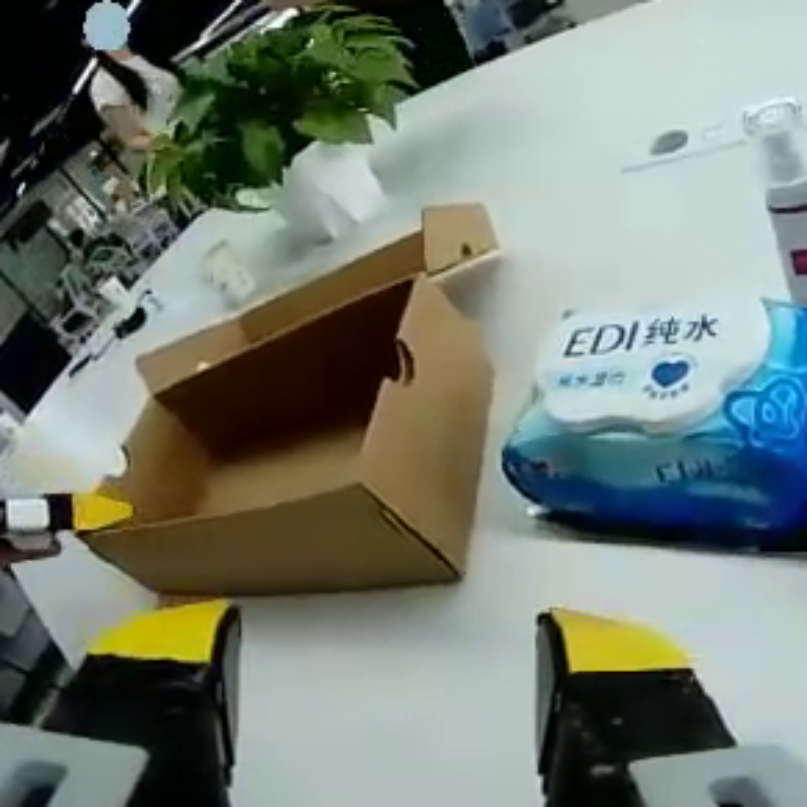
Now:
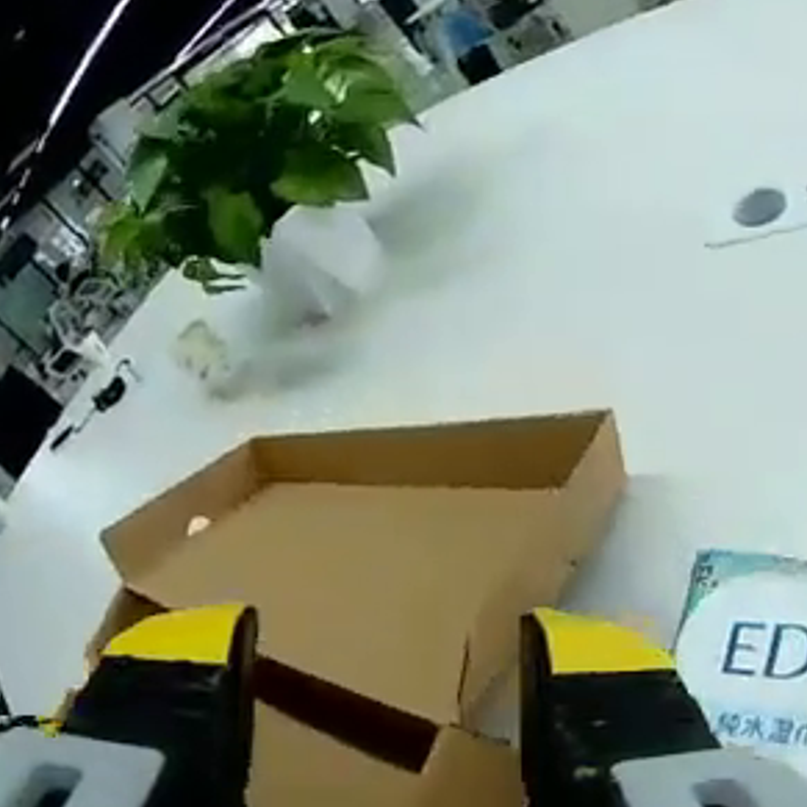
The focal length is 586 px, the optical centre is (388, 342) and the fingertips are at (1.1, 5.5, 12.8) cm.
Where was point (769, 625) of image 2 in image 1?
[595, 328]
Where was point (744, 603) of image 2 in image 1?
[582, 322]
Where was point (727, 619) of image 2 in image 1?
[570, 330]
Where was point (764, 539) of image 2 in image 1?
[610, 305]
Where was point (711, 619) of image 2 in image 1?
[560, 332]
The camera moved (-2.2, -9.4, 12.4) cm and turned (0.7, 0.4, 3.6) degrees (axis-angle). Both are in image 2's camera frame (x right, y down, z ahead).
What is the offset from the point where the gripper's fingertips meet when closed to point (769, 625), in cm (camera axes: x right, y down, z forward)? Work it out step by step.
Same point in image 1: (595, 328)
Lens distortion: too large to triangulate
Depth by eye ≈ 13.3 cm
Right of the camera ≈ 11.4 cm
Down from the camera ≈ 8.5 cm
From the fingertips = (right, down, depth) − fingertips = (11.4, 8.5, 13.3) − (1.1, 5.5, 12.8) = (10.3, 3.0, 0.5) cm
Would the fingertips close on that exact spot? no
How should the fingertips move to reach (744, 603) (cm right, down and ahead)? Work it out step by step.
Same point in image 1: (582, 322)
Lens distortion: too large to triangulate
Depth by eye ≈ 14.5 cm
Right of the camera ≈ 11.1 cm
Down from the camera ≈ 8.1 cm
From the fingertips = (right, down, depth) − fingertips = (11.1, 8.1, 14.5) − (1.1, 5.5, 12.8) = (10.0, 2.6, 1.7) cm
Would the fingertips close on that exact spot? no
